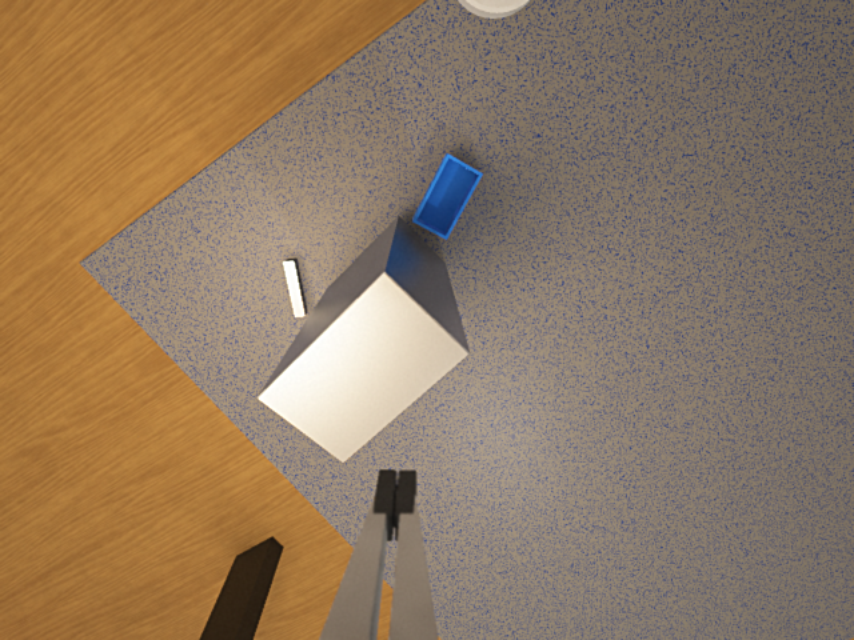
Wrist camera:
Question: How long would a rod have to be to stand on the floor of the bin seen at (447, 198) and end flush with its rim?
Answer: 2.4cm.

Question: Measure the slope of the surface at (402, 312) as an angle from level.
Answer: 0 deg.

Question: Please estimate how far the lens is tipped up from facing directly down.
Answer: 21 deg.

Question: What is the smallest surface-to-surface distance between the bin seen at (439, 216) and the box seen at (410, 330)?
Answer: 0.8cm.

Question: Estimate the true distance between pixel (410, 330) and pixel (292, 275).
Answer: 24.6cm.

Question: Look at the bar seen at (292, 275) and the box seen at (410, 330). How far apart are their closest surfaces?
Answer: 2.5cm.

